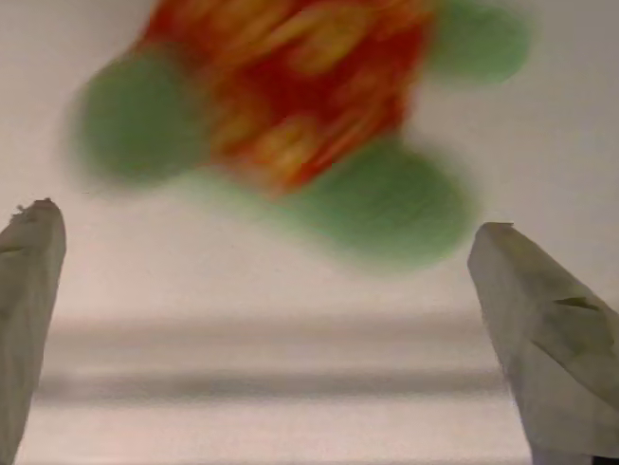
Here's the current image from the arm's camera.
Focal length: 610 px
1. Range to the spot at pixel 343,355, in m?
About 0.256 meters.
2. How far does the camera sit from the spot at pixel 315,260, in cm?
The camera is 24.5 centimeters from the spot at pixel 315,260.
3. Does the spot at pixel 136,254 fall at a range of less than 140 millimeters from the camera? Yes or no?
no
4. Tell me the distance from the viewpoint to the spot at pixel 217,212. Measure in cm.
23.5 centimeters or so.
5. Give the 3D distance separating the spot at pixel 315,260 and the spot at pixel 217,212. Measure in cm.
Close to 4.3 centimeters.
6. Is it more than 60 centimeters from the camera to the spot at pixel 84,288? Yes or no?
no
